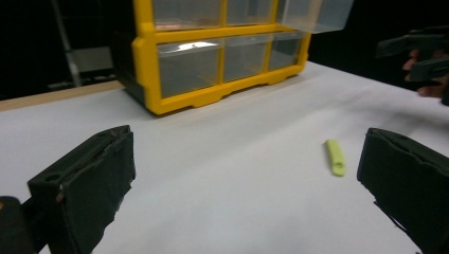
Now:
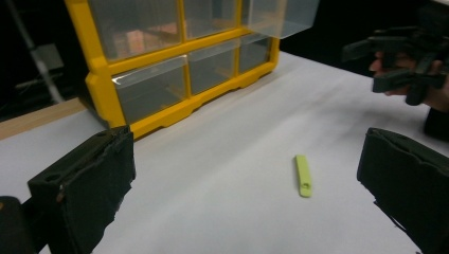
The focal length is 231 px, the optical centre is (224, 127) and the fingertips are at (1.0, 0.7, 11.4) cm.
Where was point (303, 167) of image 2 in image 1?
[335, 149]
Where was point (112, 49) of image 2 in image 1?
[160, 20]
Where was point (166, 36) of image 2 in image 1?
[206, 22]
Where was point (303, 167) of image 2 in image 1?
[336, 149]
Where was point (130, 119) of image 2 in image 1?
[164, 92]
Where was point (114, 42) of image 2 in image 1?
[162, 15]
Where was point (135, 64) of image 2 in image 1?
[178, 37]
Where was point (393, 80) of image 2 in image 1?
[433, 67]
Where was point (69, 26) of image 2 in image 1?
out of view
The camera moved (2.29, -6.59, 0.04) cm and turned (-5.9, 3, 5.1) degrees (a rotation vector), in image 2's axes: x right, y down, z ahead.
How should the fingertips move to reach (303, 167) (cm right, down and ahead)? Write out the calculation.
Same point in image 1: (335, 149)
Lens distortion: small
With the camera's turn undone = (335, 149) rotated by (5.9, -3, -5.1) degrees = (321, 116)
Parallax in y = 116 − 167 = -51 px
Pixels from centre = 116 − 127 = -11 px
Depth = (focal length × move down − pixels from centre × move ahead) ÷ parallax = (231 × (-6.59) − (-11) × 0.04) ÷ (-51) = (-1522.29 − (-0.44)) ÷ (-51) = -1521.85 ÷ (-51) = 29.8 cm
Right of the camera = (x − centre x) × depth ÷ focal length = (303 − 224) × 29.8 ÷ 231 = 10.2 cm
Down from the camera = (y − centre y) × depth ÷ focal length = (167 − 127) × 29.8 ÷ 231 = 5.2 cm
Offset = (right, down, depth) − fingertips = (10.2, 5.2, 29.8) − (1.0, 0.7, 11.4) = (9.2, 4.5, 18.4) cm
Between the fingers? no
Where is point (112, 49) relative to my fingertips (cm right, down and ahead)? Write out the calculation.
Same point in image 1: (160, 20)
Lens distortion: small
With the camera's turn undone = (160, 20) rotated by (5.9, -3, -5.1) degrees = (132, -5)
Parallax in y = -5 − 49 = -54 px
Pixels from centre = -5 − 127 = -132 px
Depth = (focal length × move down − pixels from centre × move ahead) ÷ parallax = (231 × (-6.59) − (-132) × 0.04) ÷ (-54) = (-1522.29 − (-5.28)) ÷ (-54) = -1517.01 ÷ (-54) = 28.1 cm
Right of the camera ≈ -13.7 cm
Down from the camera ≈ -9.6 cm
Offset = (right, down, depth) − fingertips = (-13.7, -9.6, 28.1) − (1.0, 0.7, 11.4) = (-14.7, -10.3, 16.7) cm
Between the fingers? no
